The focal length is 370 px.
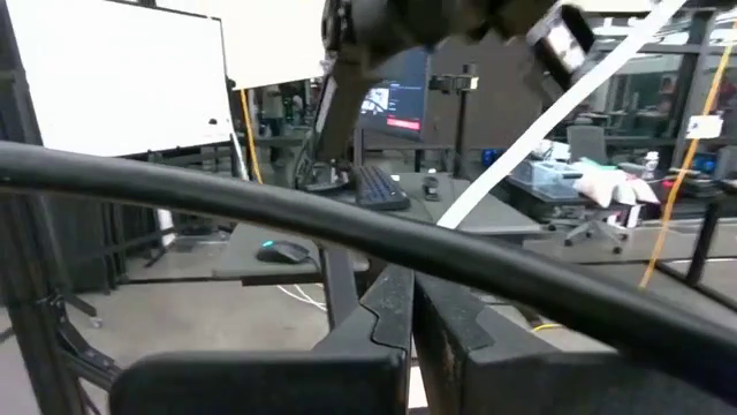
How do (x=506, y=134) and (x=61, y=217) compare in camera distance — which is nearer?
(x=61, y=217)

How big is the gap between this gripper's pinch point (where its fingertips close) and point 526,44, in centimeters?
19.6

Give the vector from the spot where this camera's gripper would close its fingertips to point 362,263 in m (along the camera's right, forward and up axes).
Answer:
(-0.043, 0.769, -0.111)

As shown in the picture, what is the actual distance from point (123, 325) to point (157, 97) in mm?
1405

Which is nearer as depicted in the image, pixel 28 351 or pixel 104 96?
pixel 28 351

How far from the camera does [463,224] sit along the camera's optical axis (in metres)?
0.911

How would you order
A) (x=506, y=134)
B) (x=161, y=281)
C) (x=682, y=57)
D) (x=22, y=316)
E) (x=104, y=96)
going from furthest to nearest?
(x=682, y=57)
(x=506, y=134)
(x=161, y=281)
(x=104, y=96)
(x=22, y=316)

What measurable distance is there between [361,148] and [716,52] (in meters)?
3.351

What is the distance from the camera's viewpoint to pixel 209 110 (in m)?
2.709

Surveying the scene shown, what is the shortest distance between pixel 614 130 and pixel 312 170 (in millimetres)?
4088

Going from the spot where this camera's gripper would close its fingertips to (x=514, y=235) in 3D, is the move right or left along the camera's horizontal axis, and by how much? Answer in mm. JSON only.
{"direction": "right", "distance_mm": 323}

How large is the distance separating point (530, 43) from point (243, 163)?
279.1cm

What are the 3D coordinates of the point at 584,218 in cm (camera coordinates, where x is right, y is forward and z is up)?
(195.6, 346.8, -9.4)

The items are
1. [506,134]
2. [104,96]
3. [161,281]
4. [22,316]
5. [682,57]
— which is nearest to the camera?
[22,316]

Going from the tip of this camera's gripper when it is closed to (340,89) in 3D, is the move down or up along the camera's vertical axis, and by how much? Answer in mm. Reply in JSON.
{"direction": "up", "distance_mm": 140}

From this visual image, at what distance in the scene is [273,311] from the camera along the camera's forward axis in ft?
7.256

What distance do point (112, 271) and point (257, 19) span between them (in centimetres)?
209.2

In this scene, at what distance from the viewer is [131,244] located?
2.482m

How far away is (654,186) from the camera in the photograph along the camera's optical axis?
2.227m

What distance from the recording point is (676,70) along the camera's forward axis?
3.484 m

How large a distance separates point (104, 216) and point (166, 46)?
1138 millimetres

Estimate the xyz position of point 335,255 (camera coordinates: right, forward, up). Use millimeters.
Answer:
(-56, 524, -66)

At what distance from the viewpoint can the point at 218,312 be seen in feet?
7.182

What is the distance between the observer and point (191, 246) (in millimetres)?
3098

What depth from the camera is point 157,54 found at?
7.591 feet

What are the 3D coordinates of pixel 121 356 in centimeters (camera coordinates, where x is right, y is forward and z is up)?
(-125.2, 180.9, -73.0)

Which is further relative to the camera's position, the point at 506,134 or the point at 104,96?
the point at 506,134
